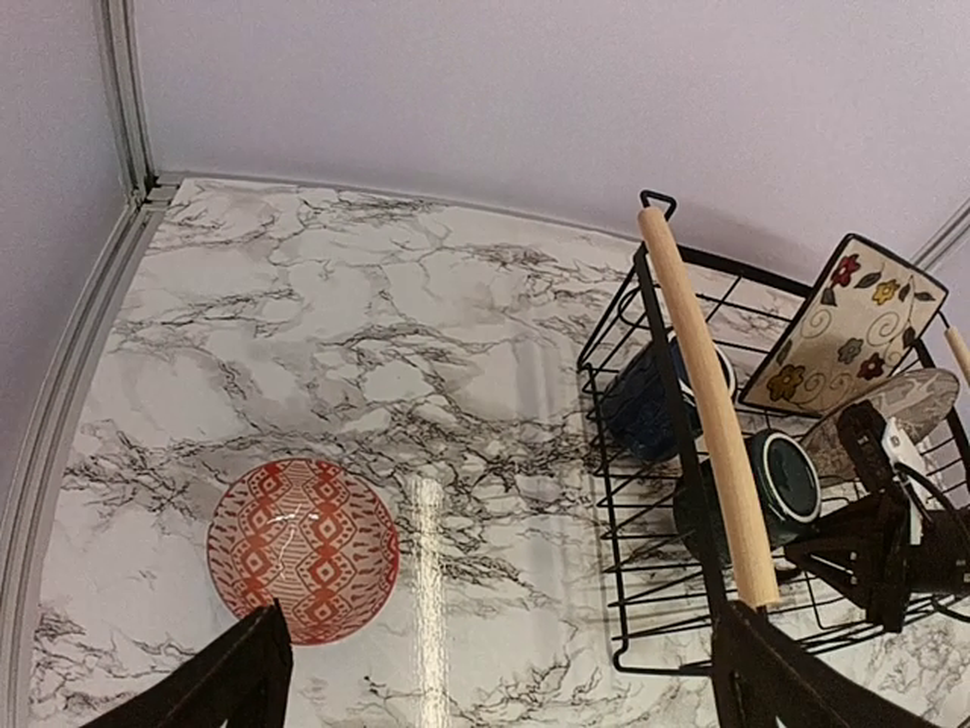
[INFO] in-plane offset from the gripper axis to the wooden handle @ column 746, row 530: Right 11.0 centimetres / down 6.0 centimetres
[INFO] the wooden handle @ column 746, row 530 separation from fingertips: 15.6 centimetres
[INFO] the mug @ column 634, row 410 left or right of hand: Right
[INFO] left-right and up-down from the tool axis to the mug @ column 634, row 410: Right 11.2 centimetres / down 10.9 centimetres
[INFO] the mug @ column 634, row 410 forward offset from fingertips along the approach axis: 29.4 centimetres
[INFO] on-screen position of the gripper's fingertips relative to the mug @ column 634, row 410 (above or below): Below
